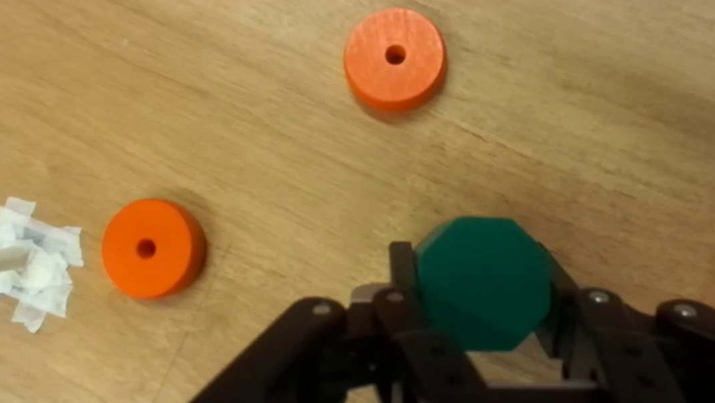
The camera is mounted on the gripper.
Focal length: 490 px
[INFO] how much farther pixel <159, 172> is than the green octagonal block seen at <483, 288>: 5.6 centimeters.
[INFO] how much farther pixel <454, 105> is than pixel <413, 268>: 3.7 centimeters.
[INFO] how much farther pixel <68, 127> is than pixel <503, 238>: 6.0 centimeters.
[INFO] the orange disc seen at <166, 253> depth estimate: 17.9 centimeters.
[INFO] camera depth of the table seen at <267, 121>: 19.0 centimeters.
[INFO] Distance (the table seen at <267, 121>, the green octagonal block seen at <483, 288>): 10.4 centimeters.
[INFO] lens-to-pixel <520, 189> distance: 17.4 centimeters.
